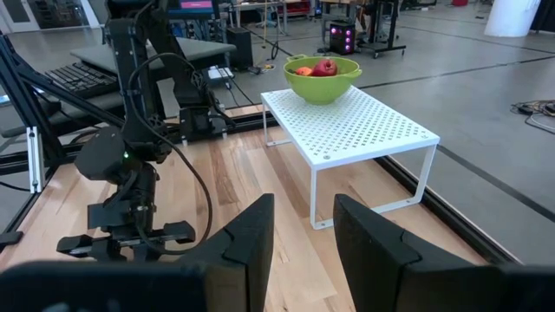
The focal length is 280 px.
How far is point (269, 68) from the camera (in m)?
4.118
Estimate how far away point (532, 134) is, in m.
2.521
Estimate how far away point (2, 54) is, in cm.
54.7
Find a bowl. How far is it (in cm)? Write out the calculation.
Location: (318, 89)
Endpoints: (286, 78), (352, 82)
Span in the image = √((352 - 286)² + (82 - 78)²) = 66 px
Actual span ≈ 12.5 cm
Distance = focal length × actual span / span in the image = 280 × 12.5 / 66 = 53.0 cm
